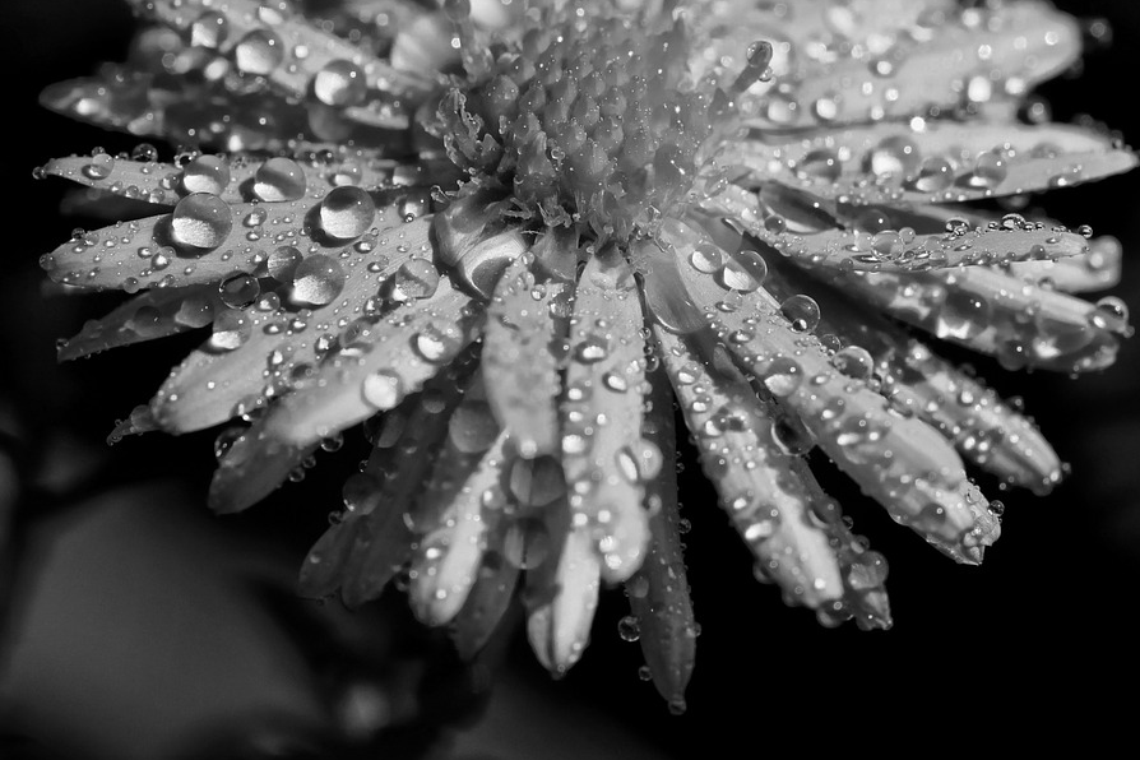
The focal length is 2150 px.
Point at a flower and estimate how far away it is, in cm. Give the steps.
Location: (588, 231)
Edges: (50, 166), (1126, 329)
Size in pixels = sqrt((1126 - 50)^2 + (329 - 166)^2) = 1088 px
Actual size ≈ 2.9 cm
Distance = focal length * actual size / size in pixels = 2150 * 2.9 / 1088 = 5.7 cm
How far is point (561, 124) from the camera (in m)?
0.059
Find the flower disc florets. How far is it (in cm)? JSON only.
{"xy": [593, 110], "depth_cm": 5.9}
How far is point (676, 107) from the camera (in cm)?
6.0
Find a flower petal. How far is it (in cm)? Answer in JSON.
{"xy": [936, 160], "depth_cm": 6.0}
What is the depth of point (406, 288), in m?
0.054
